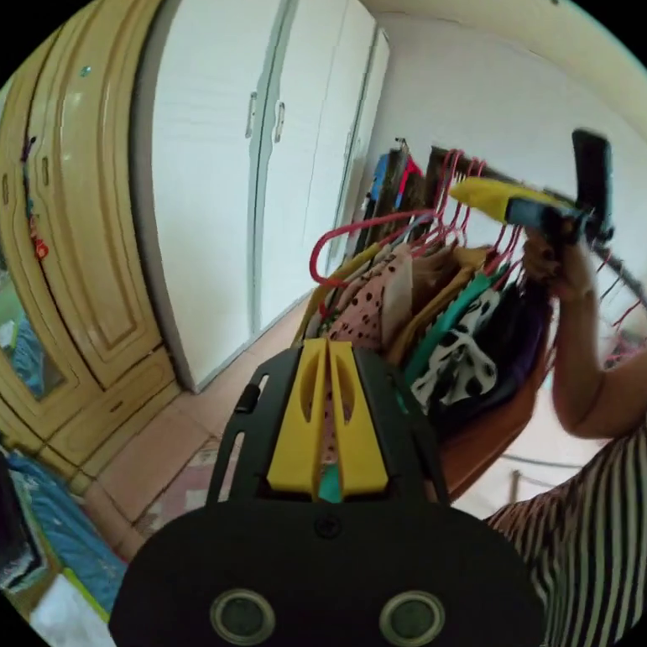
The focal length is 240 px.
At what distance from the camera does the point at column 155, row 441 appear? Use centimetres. 114.7 centimetres
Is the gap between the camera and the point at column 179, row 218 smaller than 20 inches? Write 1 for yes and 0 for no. 0
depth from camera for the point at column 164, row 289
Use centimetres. 101.2 centimetres
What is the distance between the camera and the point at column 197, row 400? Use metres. 1.480 metres
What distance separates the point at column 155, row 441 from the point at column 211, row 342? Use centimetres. 75.2 centimetres
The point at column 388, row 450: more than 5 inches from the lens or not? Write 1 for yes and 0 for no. 0
